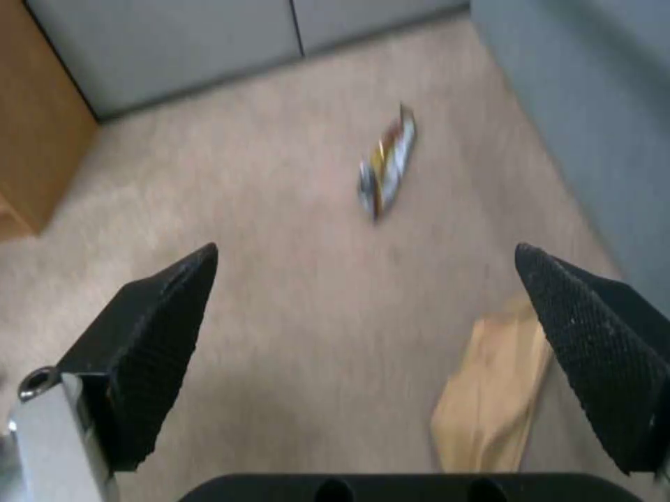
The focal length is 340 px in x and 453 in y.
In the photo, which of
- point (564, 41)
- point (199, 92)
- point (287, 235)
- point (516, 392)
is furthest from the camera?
point (199, 92)

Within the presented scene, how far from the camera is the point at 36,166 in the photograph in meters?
0.73

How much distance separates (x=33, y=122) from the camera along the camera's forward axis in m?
0.73

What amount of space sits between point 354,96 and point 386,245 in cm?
33.3

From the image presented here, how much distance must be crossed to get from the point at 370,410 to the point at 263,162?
42.8cm

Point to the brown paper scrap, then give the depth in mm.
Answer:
(492,390), 347 mm

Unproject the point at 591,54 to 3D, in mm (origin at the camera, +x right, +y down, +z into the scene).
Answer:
(285, -163, 372)

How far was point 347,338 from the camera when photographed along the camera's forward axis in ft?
1.40

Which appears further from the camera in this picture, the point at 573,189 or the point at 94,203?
the point at 94,203

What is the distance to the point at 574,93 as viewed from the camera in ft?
1.37

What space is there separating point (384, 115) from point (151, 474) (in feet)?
1.89

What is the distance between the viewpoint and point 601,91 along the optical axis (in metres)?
0.37

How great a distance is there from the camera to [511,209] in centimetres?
48.4

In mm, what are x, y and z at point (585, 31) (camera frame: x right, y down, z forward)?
(281, -184, 376)

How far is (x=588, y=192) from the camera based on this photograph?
0.42 m

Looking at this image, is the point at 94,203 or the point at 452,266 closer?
the point at 452,266

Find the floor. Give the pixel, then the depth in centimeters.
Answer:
(293, 293), 48.2 centimeters

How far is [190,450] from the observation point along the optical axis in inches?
15.27

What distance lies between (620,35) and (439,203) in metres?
0.25
